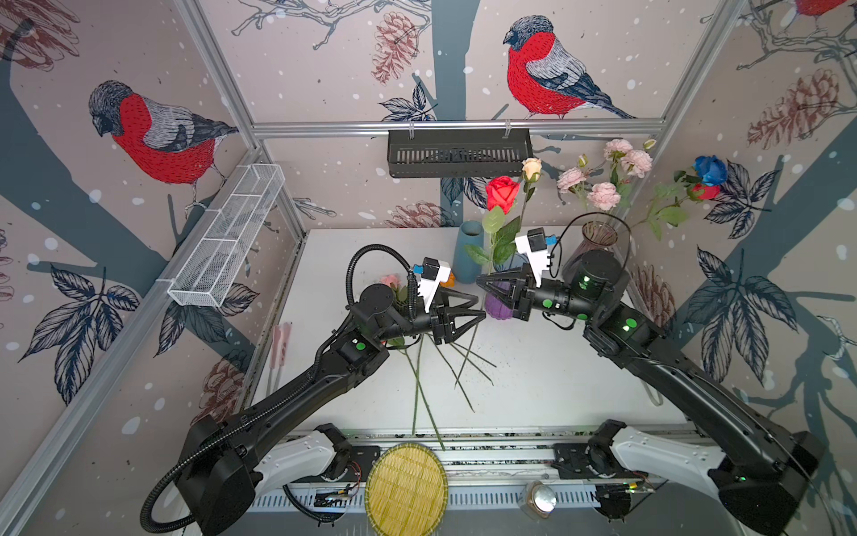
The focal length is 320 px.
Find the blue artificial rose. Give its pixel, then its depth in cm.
(711, 170), 72.9 cm
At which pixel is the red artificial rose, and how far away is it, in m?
(665, 207), 0.814 m
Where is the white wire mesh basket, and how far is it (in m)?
(203, 284), 0.702 m
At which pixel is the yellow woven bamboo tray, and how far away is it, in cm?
(406, 490), 70.4 cm
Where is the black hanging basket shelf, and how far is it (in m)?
(445, 151), 1.103 m
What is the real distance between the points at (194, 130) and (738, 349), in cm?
135.5
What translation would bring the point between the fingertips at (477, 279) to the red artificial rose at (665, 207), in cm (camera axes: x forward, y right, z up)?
21.7, 49.8, 16.6
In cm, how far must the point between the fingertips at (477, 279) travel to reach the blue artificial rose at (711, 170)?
60.4
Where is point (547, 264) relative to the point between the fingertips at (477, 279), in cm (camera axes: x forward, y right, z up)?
-4.9, 11.1, 2.9
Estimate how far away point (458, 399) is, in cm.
84.4
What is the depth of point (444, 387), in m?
0.87
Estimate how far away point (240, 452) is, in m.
0.40
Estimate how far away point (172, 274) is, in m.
0.66
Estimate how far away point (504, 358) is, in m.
0.92
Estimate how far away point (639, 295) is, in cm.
110.7
